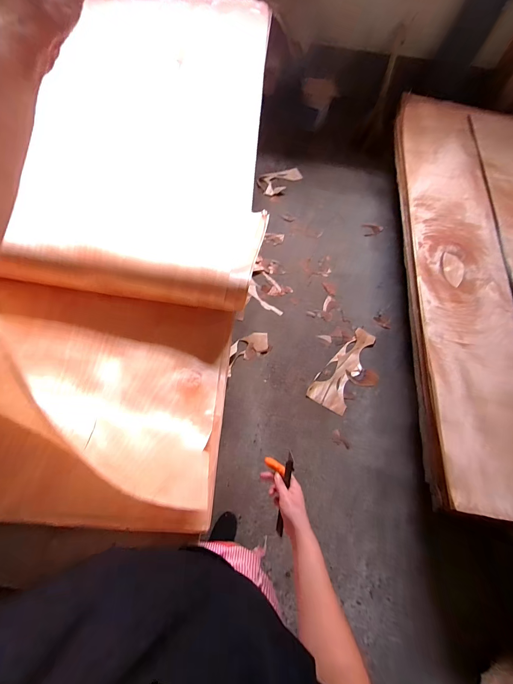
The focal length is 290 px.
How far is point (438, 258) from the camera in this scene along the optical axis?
1.487 meters

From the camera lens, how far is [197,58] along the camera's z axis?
4.558 feet

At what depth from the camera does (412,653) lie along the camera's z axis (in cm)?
103.5

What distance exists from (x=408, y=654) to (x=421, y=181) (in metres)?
2.220

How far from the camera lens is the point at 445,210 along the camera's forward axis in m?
1.602

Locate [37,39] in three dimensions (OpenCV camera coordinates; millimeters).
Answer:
(-157, -217, 208)

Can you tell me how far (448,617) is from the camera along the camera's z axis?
1029 millimetres

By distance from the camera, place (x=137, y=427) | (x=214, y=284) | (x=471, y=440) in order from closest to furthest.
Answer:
(x=137, y=427) < (x=214, y=284) < (x=471, y=440)

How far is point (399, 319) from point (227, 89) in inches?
61.43

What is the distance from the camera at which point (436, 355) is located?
120.5 cm

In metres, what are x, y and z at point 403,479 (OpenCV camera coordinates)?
(0.702, 0.659, 1.385)

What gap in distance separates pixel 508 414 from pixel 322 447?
2.378 ft

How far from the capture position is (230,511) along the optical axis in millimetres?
1241

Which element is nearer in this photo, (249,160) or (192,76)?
(249,160)

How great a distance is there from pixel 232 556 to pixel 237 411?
84.4 cm

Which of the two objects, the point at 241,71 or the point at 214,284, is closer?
the point at 214,284

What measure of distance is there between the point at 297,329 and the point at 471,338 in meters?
0.825

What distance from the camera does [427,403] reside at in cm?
115.7

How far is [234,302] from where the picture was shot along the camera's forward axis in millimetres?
717

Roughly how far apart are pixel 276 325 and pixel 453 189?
1.341m

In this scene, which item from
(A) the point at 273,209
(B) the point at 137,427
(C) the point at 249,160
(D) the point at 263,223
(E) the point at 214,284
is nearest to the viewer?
(B) the point at 137,427

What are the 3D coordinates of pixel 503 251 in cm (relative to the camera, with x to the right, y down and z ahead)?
(128.3, -47.0, 150.6)

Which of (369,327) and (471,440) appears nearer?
(471,440)
